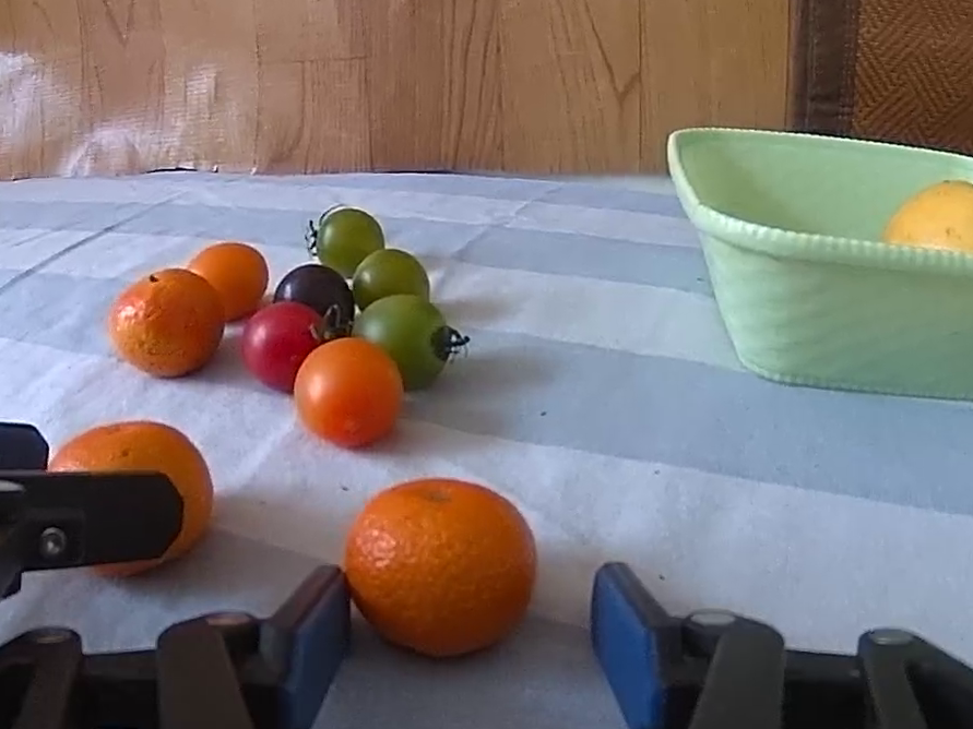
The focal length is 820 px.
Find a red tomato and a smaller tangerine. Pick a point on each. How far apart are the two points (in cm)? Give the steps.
Red tomato: at (351, 387), depth ≈ 21.2 cm
Smaller tangerine: at (168, 319), depth ≈ 24.9 cm
Offset in the image plane ≈ 7.0 cm
Depth offset = 24.9 - 21.2 = 3.7 cm
Distance = sqrt(offset in the image plane^2 + depth offset^2) = sqrt(7.0^2 + 3.7^2) = 7.9 cm
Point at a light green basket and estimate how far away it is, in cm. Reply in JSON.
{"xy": [823, 303], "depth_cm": 21.8}
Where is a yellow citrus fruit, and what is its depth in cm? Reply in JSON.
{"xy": [957, 215], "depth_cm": 21.3}
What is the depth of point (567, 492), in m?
0.202
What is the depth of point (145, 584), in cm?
17.6
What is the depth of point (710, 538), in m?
0.183
